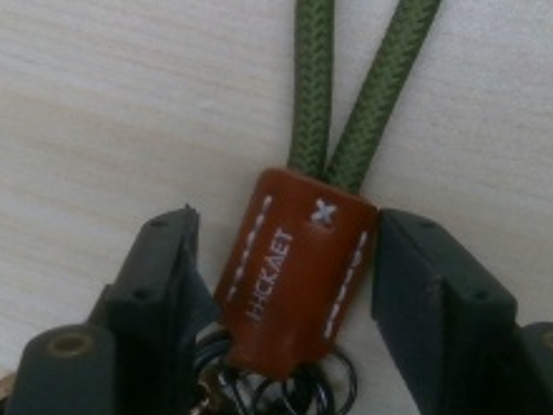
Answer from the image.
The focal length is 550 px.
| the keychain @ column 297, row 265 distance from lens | 0.106 meters |
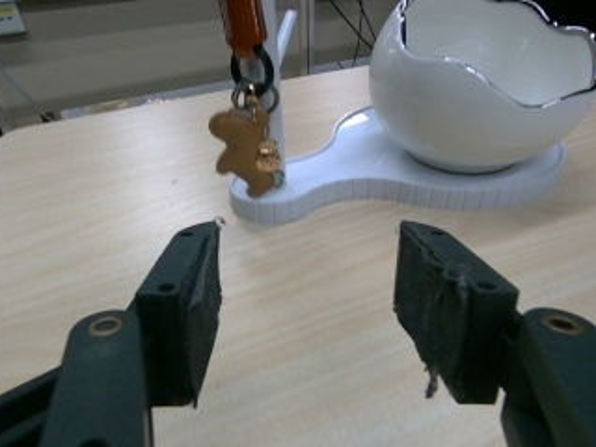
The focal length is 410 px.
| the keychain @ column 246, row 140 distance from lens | 0.235 meters |
